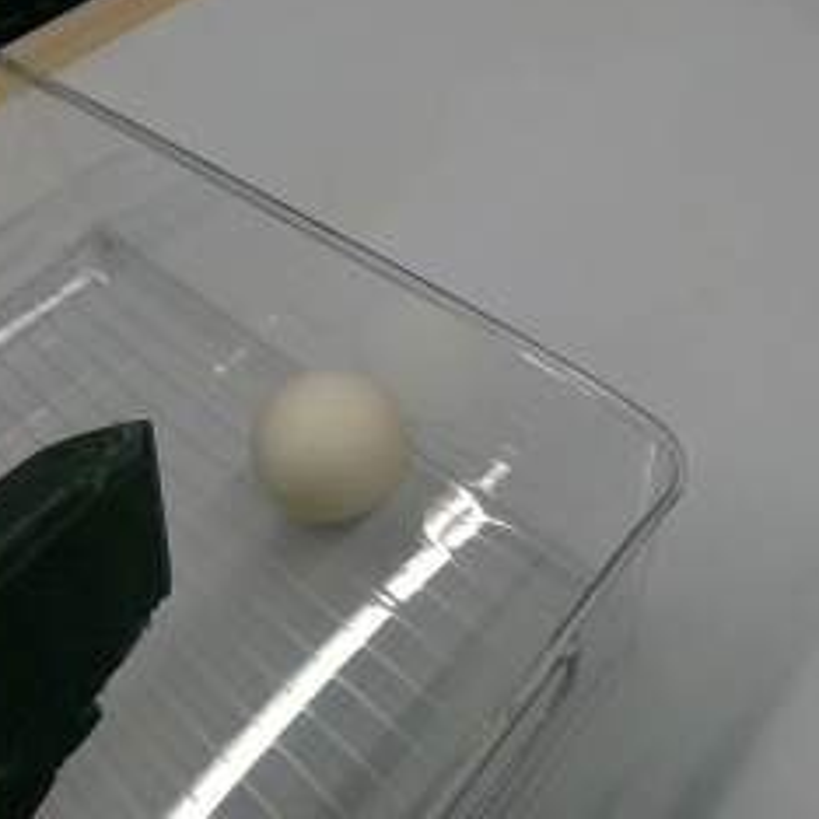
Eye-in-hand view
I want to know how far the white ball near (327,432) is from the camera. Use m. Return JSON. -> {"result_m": 0.193}
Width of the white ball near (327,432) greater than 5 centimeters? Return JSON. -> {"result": false}
